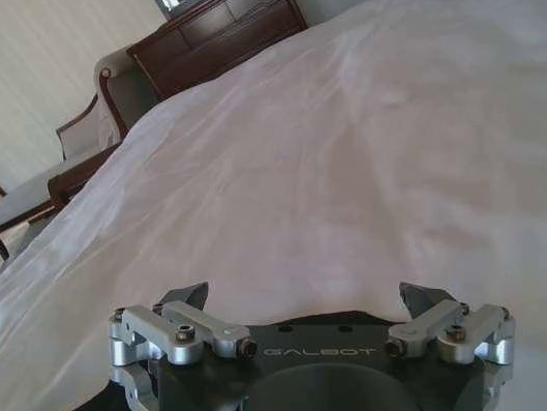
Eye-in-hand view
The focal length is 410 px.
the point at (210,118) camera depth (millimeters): 813
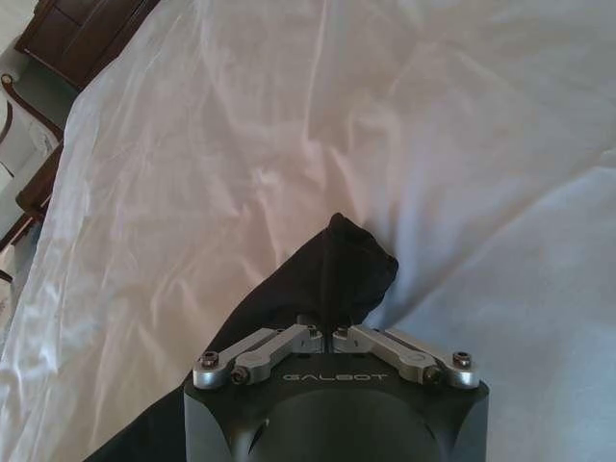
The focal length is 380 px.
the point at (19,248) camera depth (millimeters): 3720
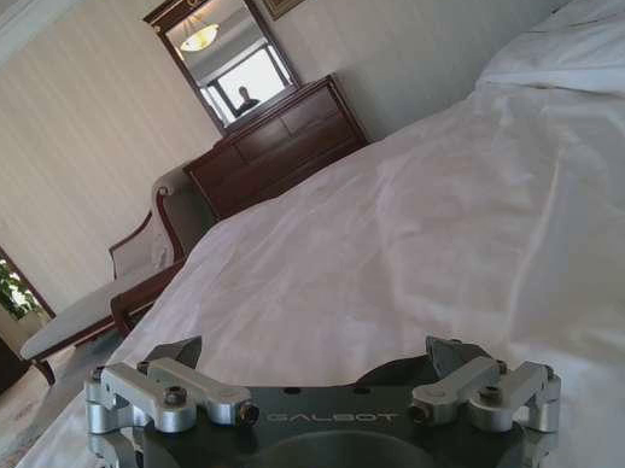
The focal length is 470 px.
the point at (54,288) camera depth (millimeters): 4185
